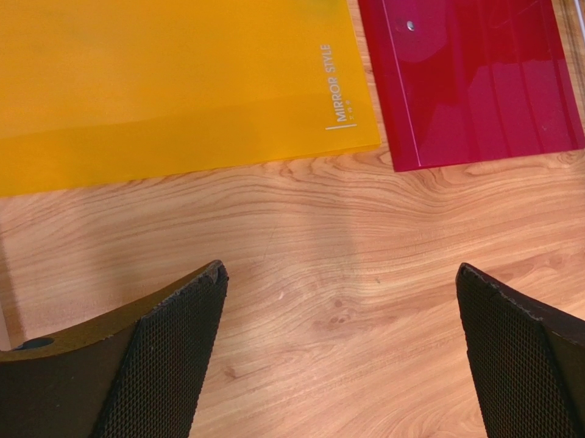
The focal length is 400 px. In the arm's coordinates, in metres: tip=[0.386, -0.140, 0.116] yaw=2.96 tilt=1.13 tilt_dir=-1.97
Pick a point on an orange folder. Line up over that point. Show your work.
Orange folder: at (130, 82)
Going straight down, the gripper lands at: (267, 284)
Offset right in the image ≈ -0.087 m
Offset up in the image ≈ 0.107 m
Image right, in the arm's axes = (cos(yaw), sin(yaw)) = (cos(2.96), sin(2.96)) = (-0.984, 0.181)
Image up, in the arm's axes = (-sin(yaw), cos(yaw)) = (-0.181, -0.984)
Move = offset right × image right + offset up × image up = -0.087 × (-0.984, 0.181) + 0.107 × (-0.181, -0.984) = (0.066, -0.121) m
New position = tip + move = (0.386, -0.140) + (0.066, -0.121) = (0.452, -0.261) m
Distance to move = √(0.066² + (-0.121)²) = 0.138 m
Lined up before moving (within 0.02 m)? 0.138 ≥ 0.02, so no
